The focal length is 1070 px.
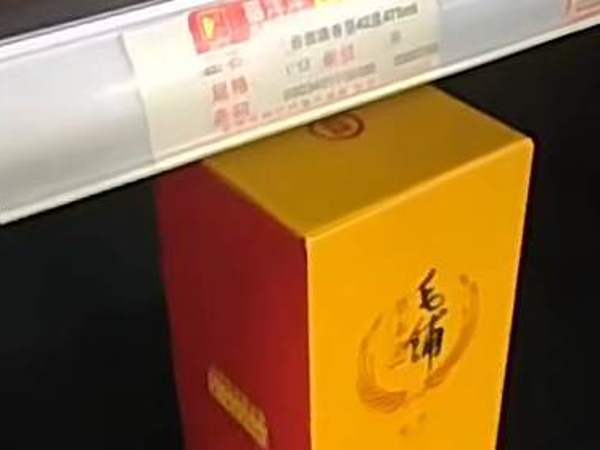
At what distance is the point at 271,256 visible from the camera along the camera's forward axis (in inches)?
13.69

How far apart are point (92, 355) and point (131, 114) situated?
354 mm

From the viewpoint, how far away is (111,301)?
0.555 m

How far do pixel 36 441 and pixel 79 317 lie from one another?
67mm

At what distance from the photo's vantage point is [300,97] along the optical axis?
0.243 metres

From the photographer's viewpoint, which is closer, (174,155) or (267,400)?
(174,155)

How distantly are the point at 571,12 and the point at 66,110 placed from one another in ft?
0.447

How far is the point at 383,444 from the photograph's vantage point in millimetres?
401

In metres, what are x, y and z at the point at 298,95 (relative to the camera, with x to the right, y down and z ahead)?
(0.000, -0.029, 0.242)

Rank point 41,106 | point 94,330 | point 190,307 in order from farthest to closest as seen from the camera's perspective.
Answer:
1. point 94,330
2. point 190,307
3. point 41,106

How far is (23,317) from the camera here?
545 millimetres

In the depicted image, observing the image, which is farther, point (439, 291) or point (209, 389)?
point (209, 389)

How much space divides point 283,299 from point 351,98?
11.3 cm

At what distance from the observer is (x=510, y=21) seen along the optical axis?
0.889ft

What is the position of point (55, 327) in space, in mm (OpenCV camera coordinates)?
(-126, 53, 549)

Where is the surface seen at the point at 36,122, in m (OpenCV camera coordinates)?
(-0.052, -0.020, 0.212)

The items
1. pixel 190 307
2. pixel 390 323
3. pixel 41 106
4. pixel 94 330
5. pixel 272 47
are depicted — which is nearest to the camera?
pixel 41 106

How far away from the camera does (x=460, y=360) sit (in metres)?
0.410

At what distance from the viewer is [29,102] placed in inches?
8.32

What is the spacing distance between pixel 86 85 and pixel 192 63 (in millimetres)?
23

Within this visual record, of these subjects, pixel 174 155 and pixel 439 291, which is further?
pixel 439 291

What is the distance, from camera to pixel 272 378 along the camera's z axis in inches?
14.97

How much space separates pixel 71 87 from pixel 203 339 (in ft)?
0.716
